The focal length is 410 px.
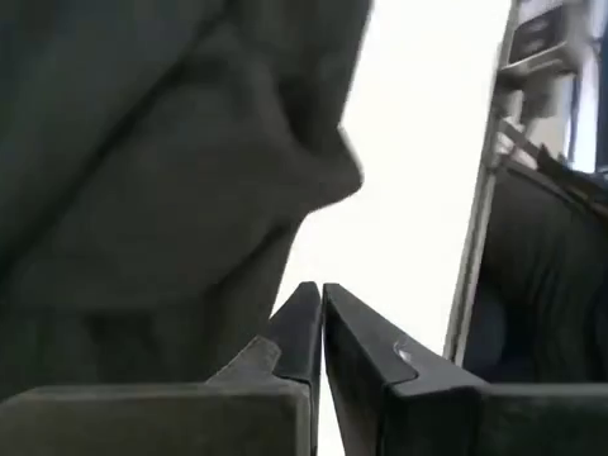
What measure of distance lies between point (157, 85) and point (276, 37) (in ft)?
0.202

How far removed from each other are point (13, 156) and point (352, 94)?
0.578ft

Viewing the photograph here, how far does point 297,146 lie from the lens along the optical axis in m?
0.194

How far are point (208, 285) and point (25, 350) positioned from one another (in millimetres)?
69

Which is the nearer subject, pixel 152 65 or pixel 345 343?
pixel 345 343

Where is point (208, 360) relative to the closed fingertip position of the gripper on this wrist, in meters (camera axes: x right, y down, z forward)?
(-0.043, 0.034, 0.055)

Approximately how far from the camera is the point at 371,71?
0.252 metres

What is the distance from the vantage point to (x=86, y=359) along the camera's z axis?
0.463 feet

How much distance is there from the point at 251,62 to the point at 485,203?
18.8 cm

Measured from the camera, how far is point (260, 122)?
0.567 ft

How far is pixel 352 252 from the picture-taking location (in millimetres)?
226

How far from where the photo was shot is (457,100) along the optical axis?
0.949 ft

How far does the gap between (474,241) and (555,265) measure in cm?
56.3

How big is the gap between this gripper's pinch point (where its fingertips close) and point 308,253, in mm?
101

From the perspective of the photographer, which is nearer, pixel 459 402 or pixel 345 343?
pixel 459 402

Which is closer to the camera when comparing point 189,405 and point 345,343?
point 189,405

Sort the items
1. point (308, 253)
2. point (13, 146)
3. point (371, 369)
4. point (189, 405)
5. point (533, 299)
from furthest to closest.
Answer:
point (533, 299) > point (308, 253) > point (13, 146) > point (371, 369) > point (189, 405)

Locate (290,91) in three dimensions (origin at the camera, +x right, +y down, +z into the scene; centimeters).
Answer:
(-0.7, -6.5, 19.7)

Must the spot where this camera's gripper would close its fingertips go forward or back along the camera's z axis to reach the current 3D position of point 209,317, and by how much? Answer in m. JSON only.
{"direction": "forward", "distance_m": 0.061}

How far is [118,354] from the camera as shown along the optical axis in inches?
5.82

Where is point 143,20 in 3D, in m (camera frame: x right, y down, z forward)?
(-0.058, -0.075, 0.145)

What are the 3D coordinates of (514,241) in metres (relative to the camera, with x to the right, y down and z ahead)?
(0.388, 0.025, 0.776)

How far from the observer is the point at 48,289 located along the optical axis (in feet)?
0.445

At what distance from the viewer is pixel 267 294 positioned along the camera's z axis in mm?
184

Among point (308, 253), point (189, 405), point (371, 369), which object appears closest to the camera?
point (189, 405)

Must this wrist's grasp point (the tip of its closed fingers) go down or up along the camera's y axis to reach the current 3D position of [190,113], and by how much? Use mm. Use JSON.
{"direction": "up", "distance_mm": 65}

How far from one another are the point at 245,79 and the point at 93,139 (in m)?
0.067
